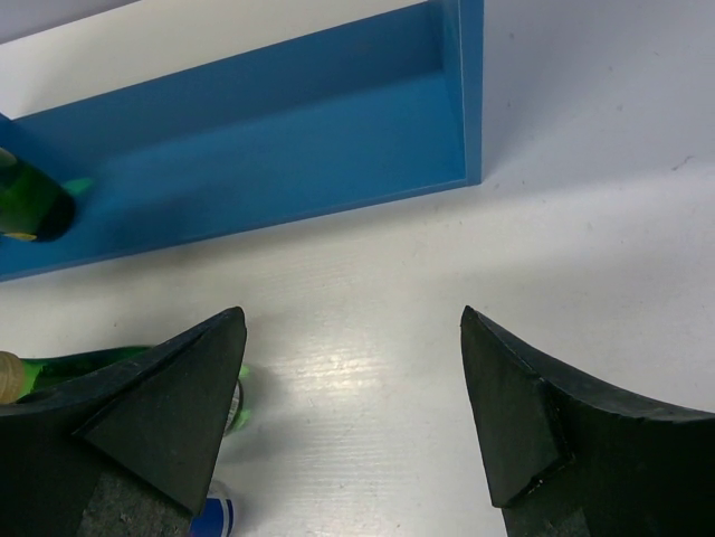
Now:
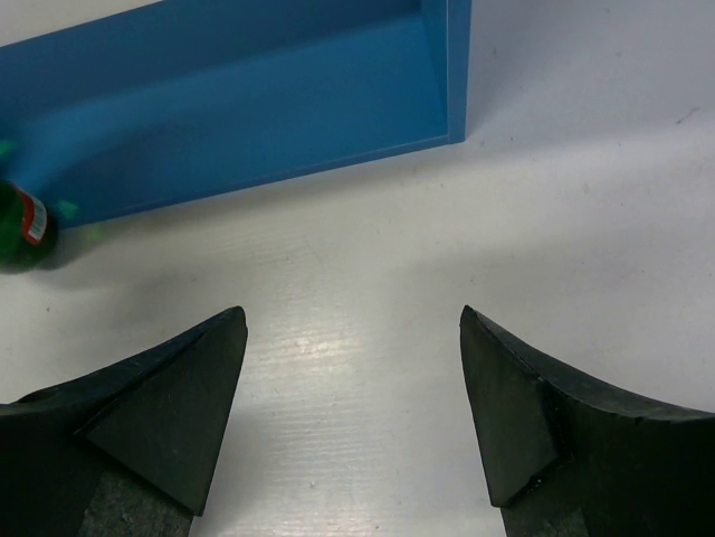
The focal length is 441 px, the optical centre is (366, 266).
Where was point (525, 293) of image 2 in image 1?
[534, 319]
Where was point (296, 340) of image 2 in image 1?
[330, 357]
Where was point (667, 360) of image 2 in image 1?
[663, 382]
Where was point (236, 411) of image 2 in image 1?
[275, 418]
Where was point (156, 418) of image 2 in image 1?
on the gripper
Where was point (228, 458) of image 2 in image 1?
[268, 459]
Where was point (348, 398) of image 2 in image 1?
[374, 409]
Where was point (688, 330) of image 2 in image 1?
[683, 355]
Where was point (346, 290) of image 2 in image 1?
[375, 313]
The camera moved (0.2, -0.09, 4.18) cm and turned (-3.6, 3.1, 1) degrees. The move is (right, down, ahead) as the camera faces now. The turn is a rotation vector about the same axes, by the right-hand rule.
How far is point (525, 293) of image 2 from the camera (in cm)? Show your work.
Match in image 1: (534, 319)
Lens distortion: small
Without the rotation = (534, 319) rotated by (3.6, -3.1, -1) degrees = (507, 288)
Shift in x = 507 − 525 = -18 px
Pixels from centre = 507 − 366 = 141 px
Depth = (focal length × move right − pixels from centre × move ahead) ÷ shift = (441 × 0.2 − 141 × 4.18) ÷ (-18) = (88.2 − 589.38) ÷ (-18) = -501.18 ÷ (-18) = 27.8 cm
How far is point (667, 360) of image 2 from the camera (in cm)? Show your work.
Match in image 1: (663, 382)
Lens distortion: small
Without the rotation = (663, 382) rotated by (3.6, -3.1, -1) degrees = (627, 345)
Shift in x = 627 − 667 = -40 px
Pixels from centre = 627 − 366 = 261 px
Depth = (focal length × move right − pixels from centre × move ahead) ÷ shift = (441 × 0.2 − 261 × 4.18) ÷ (-40) = (88.2 − 1090.98) ÷ (-40) = -1002.78 ÷ (-40) = 25.1 cm
